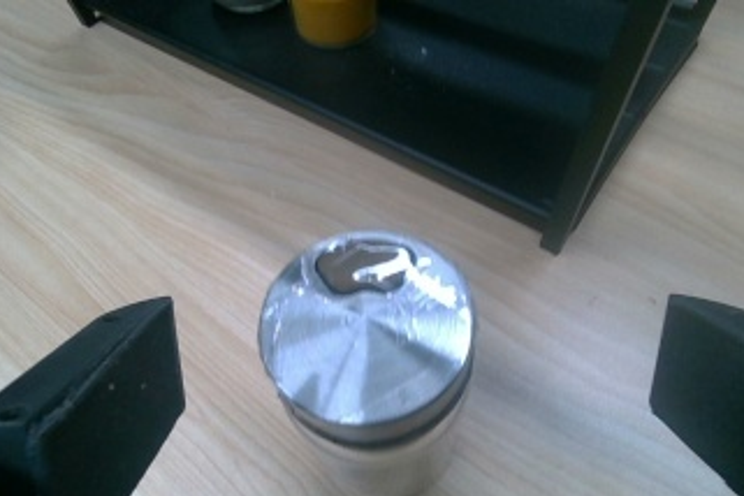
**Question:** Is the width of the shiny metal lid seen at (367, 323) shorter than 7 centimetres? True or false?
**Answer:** True.

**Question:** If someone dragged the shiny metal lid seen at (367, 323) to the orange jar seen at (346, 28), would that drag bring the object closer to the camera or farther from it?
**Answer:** Farther.

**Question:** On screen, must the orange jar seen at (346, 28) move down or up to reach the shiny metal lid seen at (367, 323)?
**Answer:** Down.

